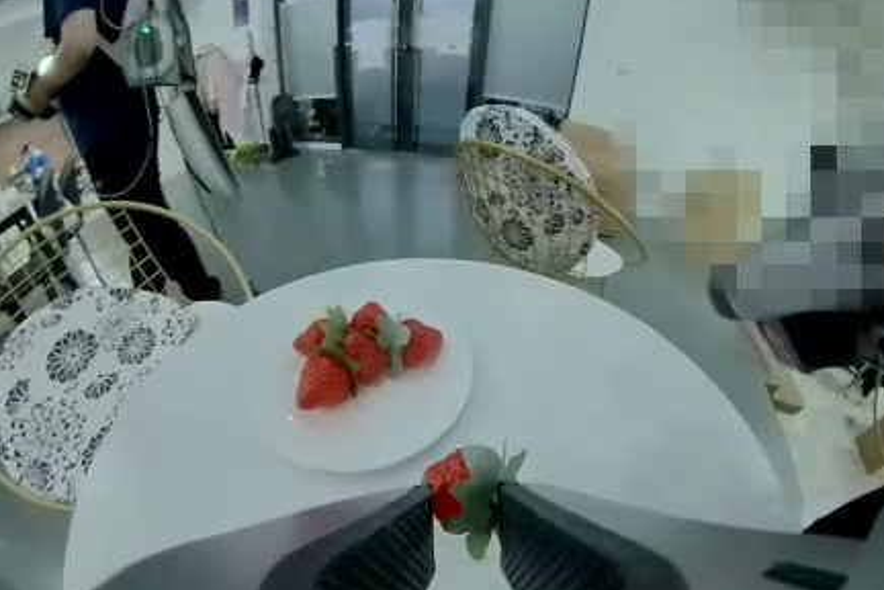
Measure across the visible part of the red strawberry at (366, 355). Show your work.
Actual size ≈ 3.7 cm
Edge pixels: (352, 327), (378, 379)
Size in the image = √((378 − 352)² + (379 − 327)²) = 58 px
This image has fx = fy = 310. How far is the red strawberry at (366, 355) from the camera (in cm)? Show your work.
Depth = focal length × actual size / size in the image = 310 × 3.7 / 58 = 19.8 cm
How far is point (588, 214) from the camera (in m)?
0.515
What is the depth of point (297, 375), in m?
0.194
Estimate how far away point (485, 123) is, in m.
0.523
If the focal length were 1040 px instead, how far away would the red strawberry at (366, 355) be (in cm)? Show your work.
Depth = focal length × actual size / size in the image = 1040 × 3.7 / 58 = 66.3 cm
